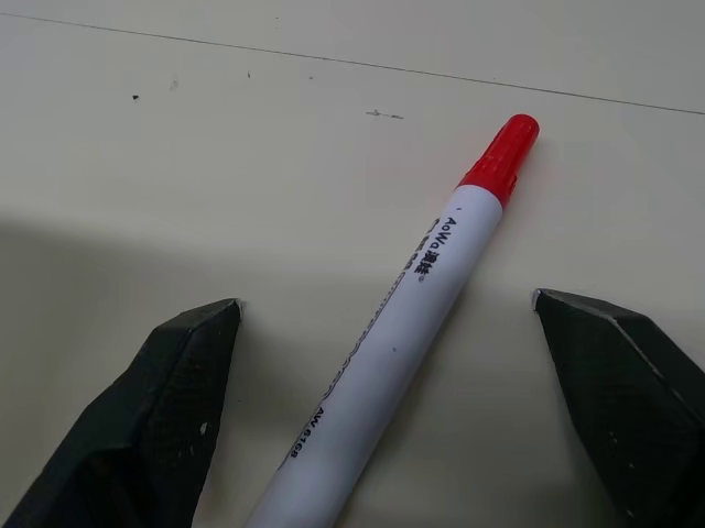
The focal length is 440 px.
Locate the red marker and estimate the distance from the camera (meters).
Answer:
(425, 297), 0.092 meters

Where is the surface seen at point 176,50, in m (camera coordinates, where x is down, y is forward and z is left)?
(-0.079, 0.159, 0.063)

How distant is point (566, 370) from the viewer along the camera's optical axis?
3.30 inches

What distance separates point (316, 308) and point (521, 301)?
49mm

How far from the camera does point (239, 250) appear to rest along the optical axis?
111 mm

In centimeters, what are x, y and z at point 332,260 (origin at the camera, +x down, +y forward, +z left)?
(-0.1, 10.9, 0.4)

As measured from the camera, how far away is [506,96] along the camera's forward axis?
0.135 metres

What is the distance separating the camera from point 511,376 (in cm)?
9.5

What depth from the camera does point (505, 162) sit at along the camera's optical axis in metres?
0.109

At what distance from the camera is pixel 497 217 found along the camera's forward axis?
0.344ft

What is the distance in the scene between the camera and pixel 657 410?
6.3 cm

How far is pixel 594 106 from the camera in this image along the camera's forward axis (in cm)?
13.1

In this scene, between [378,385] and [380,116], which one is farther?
[380,116]

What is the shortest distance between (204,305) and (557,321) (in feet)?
0.242

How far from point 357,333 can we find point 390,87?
0.278 ft

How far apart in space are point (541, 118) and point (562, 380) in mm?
82

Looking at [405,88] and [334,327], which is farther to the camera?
[405,88]
